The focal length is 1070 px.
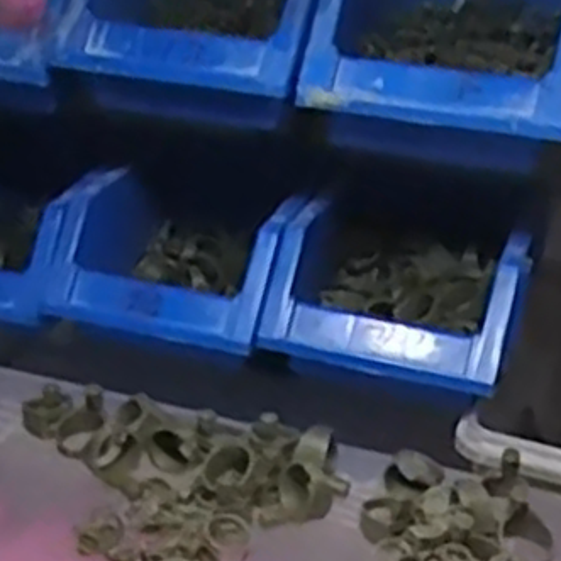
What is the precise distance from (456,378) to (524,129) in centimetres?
12.9

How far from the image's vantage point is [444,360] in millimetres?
524

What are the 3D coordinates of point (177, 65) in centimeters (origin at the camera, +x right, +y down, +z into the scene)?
(-4.9, -10.2, 50.5)

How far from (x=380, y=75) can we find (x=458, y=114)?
0.041 meters

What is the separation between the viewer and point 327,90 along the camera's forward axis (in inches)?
19.08

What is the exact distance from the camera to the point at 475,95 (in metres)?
0.470

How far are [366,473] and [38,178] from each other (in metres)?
0.325

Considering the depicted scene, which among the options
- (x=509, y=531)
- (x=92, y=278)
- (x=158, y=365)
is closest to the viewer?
(x=509, y=531)

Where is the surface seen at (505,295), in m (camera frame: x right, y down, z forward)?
(0.111, 0.008, 0.526)

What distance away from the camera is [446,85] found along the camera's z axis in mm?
475

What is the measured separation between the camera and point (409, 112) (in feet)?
1.572

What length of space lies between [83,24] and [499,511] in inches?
11.87

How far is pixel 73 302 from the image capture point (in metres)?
0.574

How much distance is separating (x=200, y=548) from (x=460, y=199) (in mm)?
265

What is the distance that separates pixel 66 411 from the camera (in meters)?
0.526

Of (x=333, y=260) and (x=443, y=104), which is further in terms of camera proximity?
(x=333, y=260)

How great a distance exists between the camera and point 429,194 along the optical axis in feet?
1.990

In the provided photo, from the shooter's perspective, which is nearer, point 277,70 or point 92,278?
point 277,70

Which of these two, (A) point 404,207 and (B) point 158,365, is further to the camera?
(B) point 158,365

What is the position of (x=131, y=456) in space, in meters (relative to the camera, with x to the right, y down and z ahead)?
(-0.070, 0.083, 0.505)

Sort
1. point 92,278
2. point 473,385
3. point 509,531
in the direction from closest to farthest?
point 509,531
point 473,385
point 92,278

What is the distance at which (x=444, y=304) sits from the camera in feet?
1.901

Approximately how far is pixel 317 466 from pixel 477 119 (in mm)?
170
